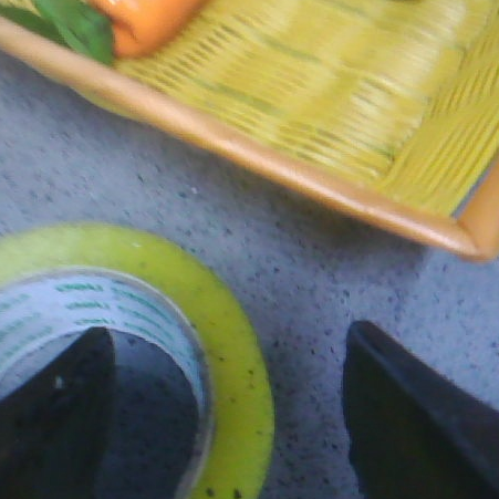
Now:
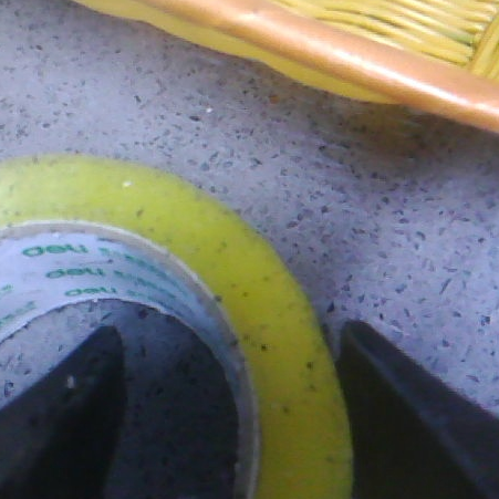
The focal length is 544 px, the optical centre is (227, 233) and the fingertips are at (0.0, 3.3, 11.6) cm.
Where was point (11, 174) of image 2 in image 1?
[55, 233]
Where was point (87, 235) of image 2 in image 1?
[105, 278]
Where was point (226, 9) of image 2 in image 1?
[211, 136]
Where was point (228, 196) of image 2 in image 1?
[204, 256]
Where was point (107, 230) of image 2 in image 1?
[120, 275]
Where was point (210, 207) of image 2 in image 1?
[191, 263]
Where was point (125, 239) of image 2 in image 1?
[131, 282]
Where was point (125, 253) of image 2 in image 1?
[129, 292]
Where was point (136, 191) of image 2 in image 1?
[141, 250]
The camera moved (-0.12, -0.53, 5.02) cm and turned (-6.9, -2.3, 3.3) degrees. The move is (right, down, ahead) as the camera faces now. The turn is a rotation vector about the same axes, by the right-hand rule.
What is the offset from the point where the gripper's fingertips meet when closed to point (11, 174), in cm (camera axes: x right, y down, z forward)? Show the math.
Same point in image 1: (55, 233)
Lens distortion: small
Without the rotation = (55, 233) rotated by (6.9, 2.3, -3.3) degrees = (76, 177)
Parallax in x = 76 - 11 = 65 px
Pixels from centre = 76 - 227 = -151 px
Depth = (focal length * move right - pixels from centre * move ahead) / parallax = (544 * (-0.12) - (-151) * 5.02) / 65 = (-65.28 - (-758.02)) / 65 = 692.74 / 65 = 10.7 cm
Right of the camera = (x - centre x) * depth / focal length = (11 - 227) * 10.7 / 544 = -4.2 cm
Down from the camera = (y - centre y) * depth / focal length = (174 - 233) * 10.7 / 544 = -1.2 cm
Offset = (right, down, depth) - fingertips = (-4.2, -1.2, 10.7) - (0.0, 3.3, 11.6) = (-4.2, -4.5, -0.9) cm
Would closing now pinch that exact spot? no
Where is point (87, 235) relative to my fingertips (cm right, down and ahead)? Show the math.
Same point in image 1: (105, 278)
Lens distortion: small
Without the rotation = (105, 278) rotated by (6.9, 2.3, -3.3) degrees = (129, 219)
Parallax in x = 129 - 87 = 42 px
Pixels from centre = 129 - 227 = -98 px
Depth = (focal length * move right - pixels from centre * move ahead) / parallax = (544 * (-0.12) - (-98) * 5.02) / 42 = (-65.28 - (-491.96)) / 42 = 426.68 / 42 = 10.2 cm
Right of the camera = (x - centre x) * depth / focal length = (87 - 227) * 10.2 / 544 = -2.6 cm
Down from the camera = (y - centre y) * depth / focal length = (235 - 233) * 10.2 / 544 = 0.0 cm
Offset = (right, down, depth) - fingertips = (-2.6, 0.0, 10.2) - (0.0, 3.3, 11.6) = (-2.6, -3.3, -1.4) cm
Would closing now pinch that exact spot? no
